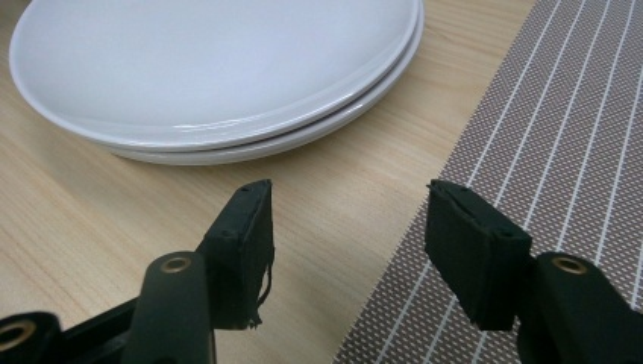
[INFO] depth order point (325,216) vs point (69,62) - farther: point (69,62)
[INFO] depth order the striped placemat located at (554,152) vs point (40,298) - farther: the striped placemat located at (554,152)
[INFO] depth order point (387,114) vs point (335,87) - farther: point (387,114)
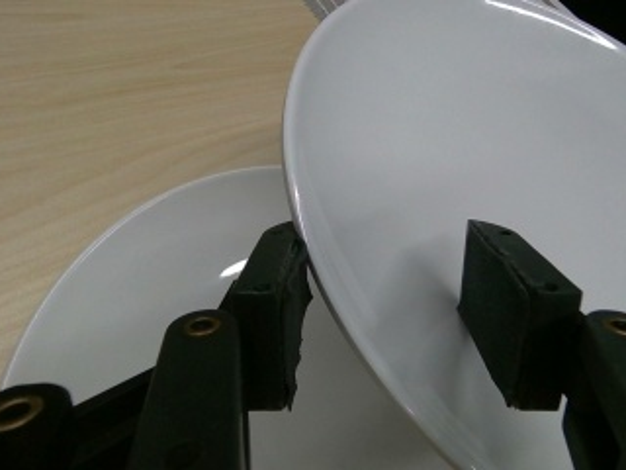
[INFO] depth order the smaller white plate located at (132,294) vs point (22,100) - farther: point (22,100)
[INFO] depth order point (47,175) vs point (413,251) - farther: point (47,175)
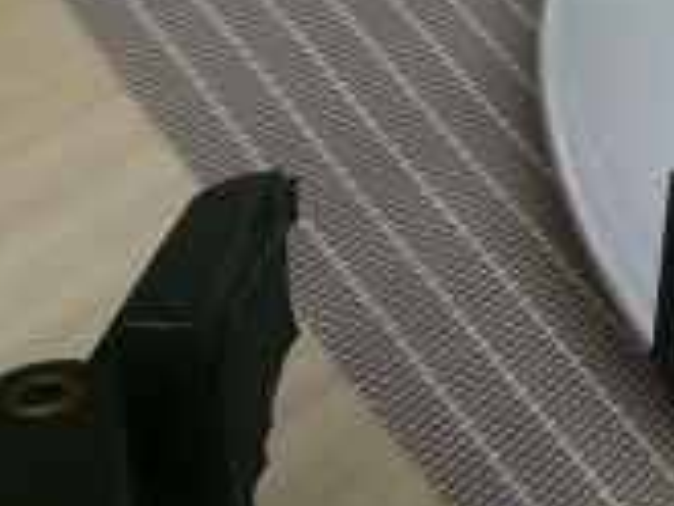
[INFO] depth order point (353,42) vs point (87,381) - farther: point (353,42)
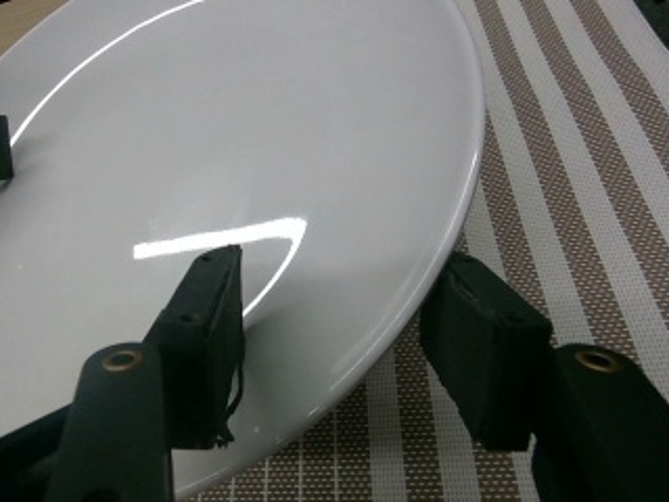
[INFO] depth order point (289,118) vs the mat located at (605,178) - farther: the mat located at (605,178)
